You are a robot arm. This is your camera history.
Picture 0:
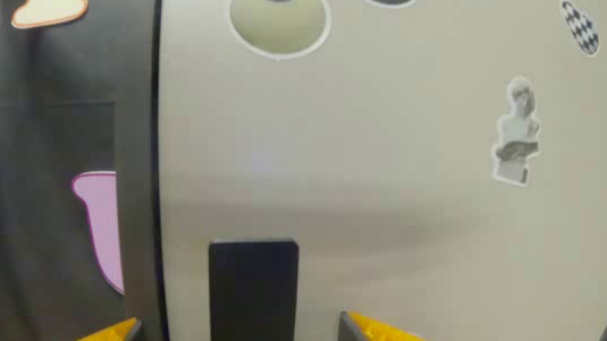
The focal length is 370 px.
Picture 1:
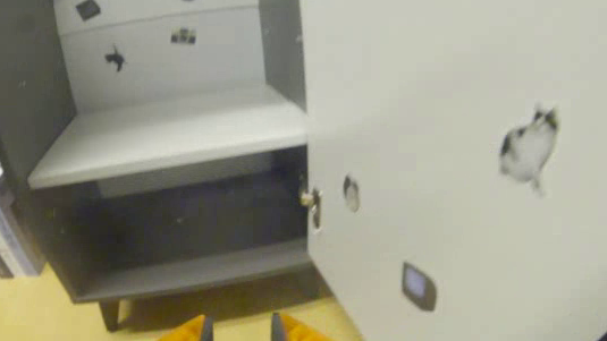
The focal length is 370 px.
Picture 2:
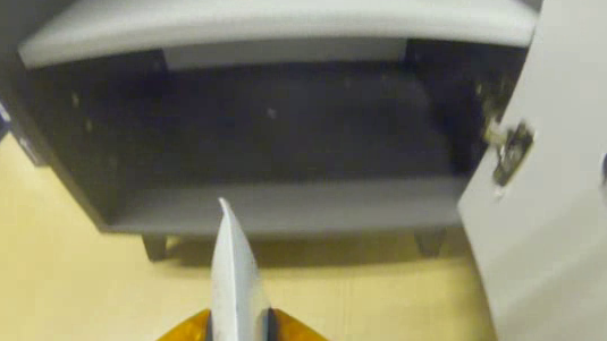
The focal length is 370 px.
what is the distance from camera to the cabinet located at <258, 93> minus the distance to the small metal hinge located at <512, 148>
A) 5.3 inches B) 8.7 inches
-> B) 8.7 inches
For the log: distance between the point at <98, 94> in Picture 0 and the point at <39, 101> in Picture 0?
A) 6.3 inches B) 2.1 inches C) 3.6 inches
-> B) 2.1 inches
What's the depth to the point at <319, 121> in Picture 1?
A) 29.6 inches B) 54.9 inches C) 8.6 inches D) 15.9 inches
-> D) 15.9 inches
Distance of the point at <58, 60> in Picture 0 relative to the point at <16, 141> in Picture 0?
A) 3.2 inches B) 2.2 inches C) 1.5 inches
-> A) 3.2 inches
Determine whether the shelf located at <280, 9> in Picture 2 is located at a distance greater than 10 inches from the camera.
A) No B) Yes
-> A) No
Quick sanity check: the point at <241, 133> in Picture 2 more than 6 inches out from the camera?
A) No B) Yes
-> B) Yes
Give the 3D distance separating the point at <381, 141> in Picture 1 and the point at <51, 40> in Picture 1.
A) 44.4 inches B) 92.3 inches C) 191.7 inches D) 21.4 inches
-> D) 21.4 inches
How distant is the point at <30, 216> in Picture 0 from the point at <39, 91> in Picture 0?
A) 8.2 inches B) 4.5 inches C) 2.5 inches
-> B) 4.5 inches
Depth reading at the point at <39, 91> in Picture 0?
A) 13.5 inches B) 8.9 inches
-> B) 8.9 inches
